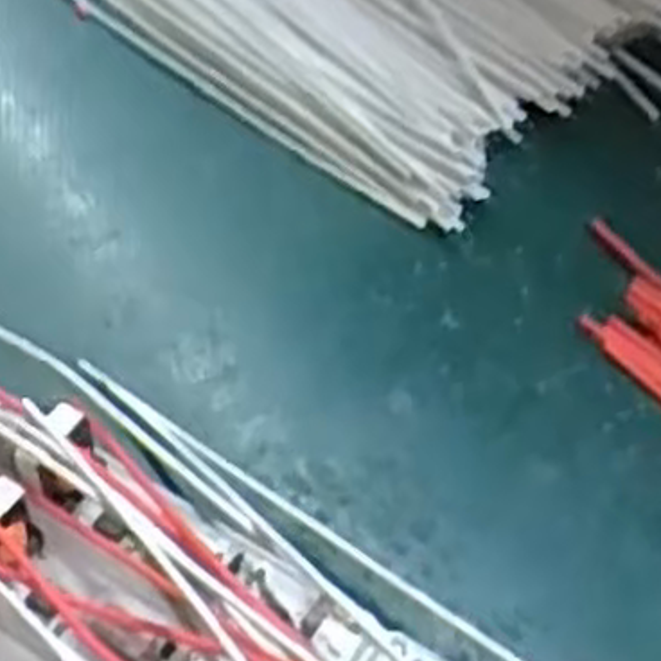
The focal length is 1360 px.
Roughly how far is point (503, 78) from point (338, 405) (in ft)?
0.248

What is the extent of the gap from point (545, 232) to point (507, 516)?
5.6 centimetres

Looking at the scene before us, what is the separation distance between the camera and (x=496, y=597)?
0.196 m

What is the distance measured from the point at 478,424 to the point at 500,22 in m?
0.087

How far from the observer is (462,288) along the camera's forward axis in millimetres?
229

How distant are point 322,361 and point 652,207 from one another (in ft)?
0.217

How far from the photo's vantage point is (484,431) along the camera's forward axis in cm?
21.4

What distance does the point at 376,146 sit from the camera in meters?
0.244

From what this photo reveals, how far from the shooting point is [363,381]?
0.219 m

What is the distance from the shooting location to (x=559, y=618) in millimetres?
194

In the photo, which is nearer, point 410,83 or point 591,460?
point 591,460

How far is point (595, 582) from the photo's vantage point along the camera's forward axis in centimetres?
19.7

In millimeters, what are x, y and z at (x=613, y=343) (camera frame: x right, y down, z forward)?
(45, 2, 222)

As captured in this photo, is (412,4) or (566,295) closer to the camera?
(566,295)

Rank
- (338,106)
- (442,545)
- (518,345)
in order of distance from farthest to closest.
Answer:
(338,106)
(518,345)
(442,545)

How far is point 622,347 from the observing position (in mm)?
221

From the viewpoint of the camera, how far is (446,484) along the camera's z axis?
208mm

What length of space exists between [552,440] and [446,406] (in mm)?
17

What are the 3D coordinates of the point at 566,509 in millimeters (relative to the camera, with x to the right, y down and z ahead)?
(35, 26, 205)

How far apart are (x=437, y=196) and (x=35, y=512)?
9.0 centimetres

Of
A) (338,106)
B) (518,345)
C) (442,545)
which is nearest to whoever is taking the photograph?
(442,545)

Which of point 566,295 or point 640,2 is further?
point 640,2

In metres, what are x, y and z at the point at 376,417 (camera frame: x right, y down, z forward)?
(0.007, 0.014, 0.215)
